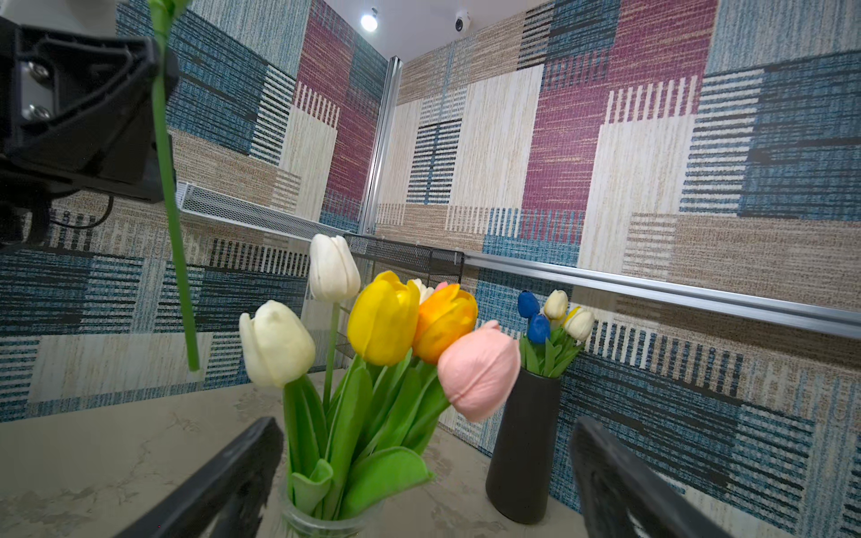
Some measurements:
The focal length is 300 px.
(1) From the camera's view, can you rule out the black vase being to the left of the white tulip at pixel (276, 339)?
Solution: Yes.
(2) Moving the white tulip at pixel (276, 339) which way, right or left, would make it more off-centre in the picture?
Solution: Left.
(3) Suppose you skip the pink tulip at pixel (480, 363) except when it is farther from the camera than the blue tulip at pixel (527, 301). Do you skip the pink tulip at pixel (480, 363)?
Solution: Yes.
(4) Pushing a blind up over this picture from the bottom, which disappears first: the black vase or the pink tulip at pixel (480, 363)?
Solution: The black vase.
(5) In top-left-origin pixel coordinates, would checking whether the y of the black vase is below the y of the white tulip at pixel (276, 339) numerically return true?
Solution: No.
